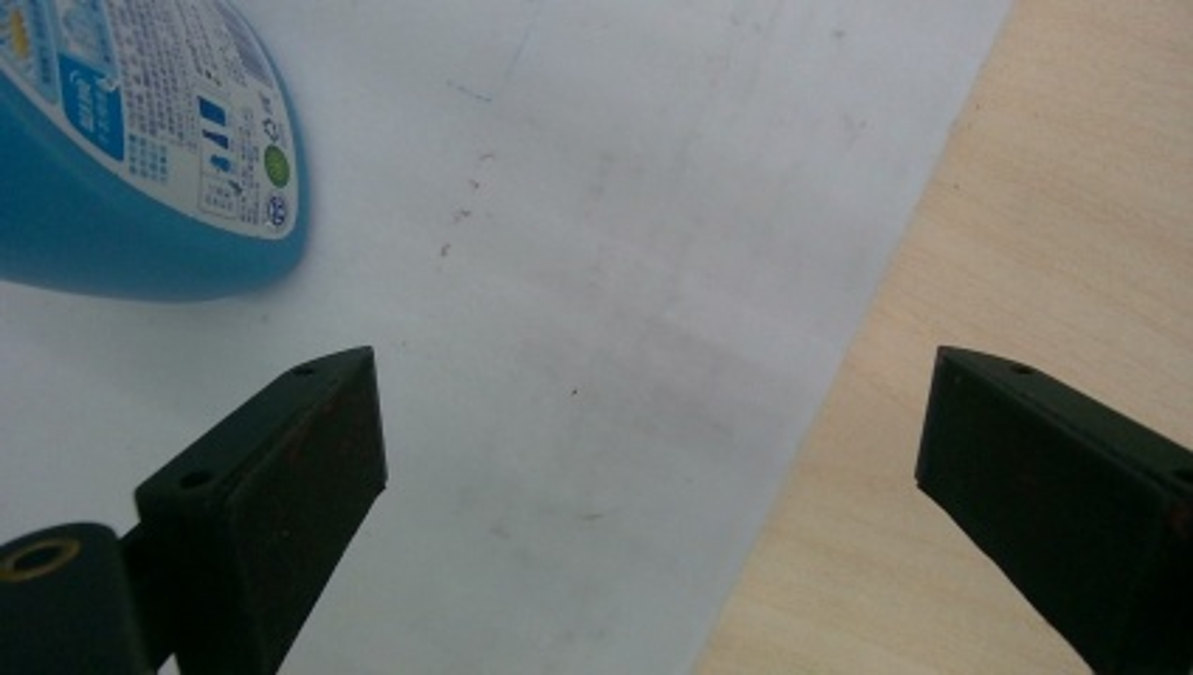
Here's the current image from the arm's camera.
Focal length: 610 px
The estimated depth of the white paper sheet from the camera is 18cm.
